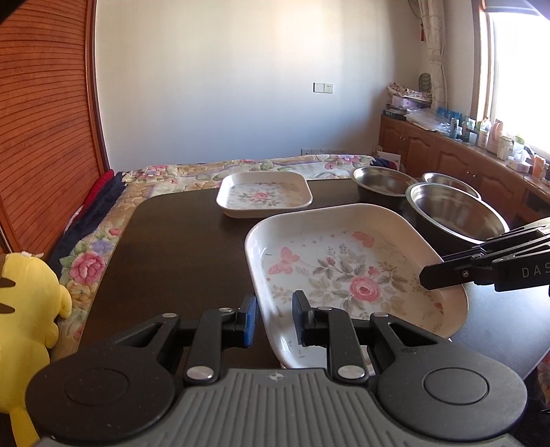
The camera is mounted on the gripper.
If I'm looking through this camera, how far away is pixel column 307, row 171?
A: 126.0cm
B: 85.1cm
A: 126.0cm
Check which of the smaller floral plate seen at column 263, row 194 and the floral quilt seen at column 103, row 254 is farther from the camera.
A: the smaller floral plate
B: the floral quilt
B: the floral quilt
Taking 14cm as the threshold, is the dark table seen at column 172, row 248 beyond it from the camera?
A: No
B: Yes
B: Yes
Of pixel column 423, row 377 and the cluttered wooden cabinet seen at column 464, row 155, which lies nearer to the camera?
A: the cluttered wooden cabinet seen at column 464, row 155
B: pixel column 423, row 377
B: pixel column 423, row 377
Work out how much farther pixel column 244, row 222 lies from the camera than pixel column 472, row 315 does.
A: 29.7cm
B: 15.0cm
B: 15.0cm
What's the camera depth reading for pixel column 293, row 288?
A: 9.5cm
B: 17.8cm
B: 17.8cm
